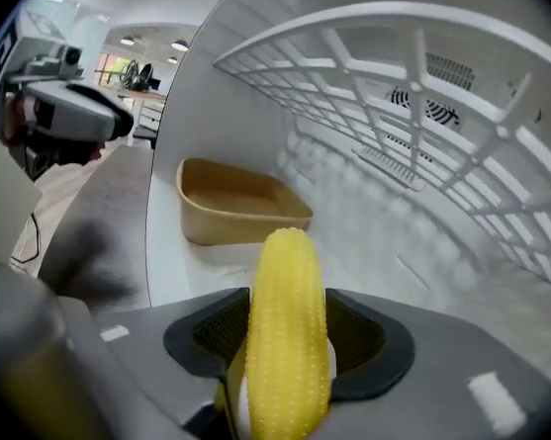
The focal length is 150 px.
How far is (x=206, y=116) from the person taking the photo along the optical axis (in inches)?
6.77

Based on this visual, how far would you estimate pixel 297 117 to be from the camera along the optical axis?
0.783ft

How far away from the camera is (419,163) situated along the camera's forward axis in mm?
85

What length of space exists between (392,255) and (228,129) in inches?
11.27

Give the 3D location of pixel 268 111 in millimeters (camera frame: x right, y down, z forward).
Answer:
(-14, -177, 210)

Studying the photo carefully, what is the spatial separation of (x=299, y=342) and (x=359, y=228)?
0.519 ft

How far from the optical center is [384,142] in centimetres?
10.4

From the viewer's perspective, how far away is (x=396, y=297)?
0.141m

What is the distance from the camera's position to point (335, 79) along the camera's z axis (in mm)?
187

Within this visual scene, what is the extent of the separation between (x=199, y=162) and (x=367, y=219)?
0.231 m

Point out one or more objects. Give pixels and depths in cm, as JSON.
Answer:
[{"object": "corn", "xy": [288, 333], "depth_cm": 7.6}]

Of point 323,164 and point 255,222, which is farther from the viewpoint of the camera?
point 323,164

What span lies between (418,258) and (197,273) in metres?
0.231

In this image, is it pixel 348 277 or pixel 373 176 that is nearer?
pixel 373 176

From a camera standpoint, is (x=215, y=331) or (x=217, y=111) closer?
(x=215, y=331)

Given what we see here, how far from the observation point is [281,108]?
0.215 meters

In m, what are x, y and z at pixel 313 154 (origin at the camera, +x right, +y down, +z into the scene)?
(0.063, -0.110, 0.233)

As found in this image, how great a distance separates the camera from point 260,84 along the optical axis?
5.87 inches
